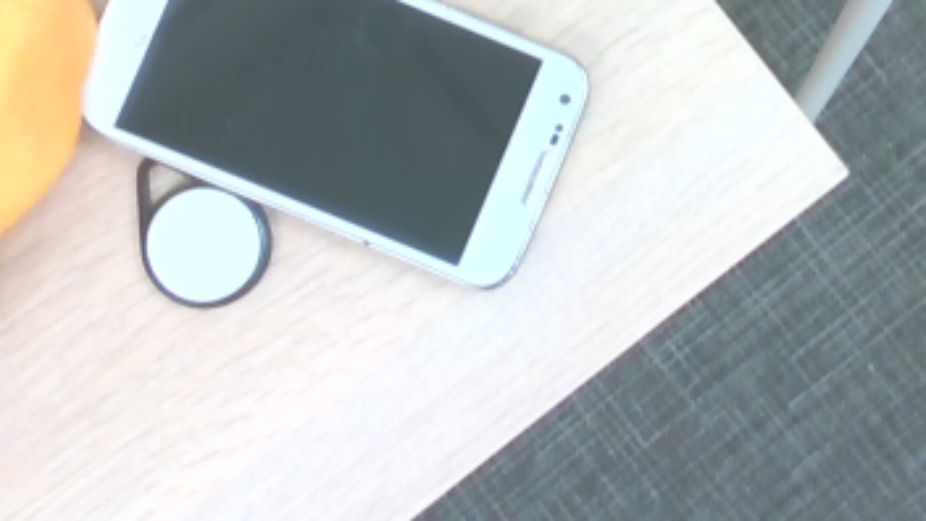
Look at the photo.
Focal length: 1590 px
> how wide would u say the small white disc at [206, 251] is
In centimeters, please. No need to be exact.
3 centimeters.
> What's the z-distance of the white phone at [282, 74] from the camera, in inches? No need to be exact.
17 inches.
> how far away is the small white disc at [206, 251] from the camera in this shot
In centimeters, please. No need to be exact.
43 centimeters.
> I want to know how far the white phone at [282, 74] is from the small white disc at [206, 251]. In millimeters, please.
52 millimeters.
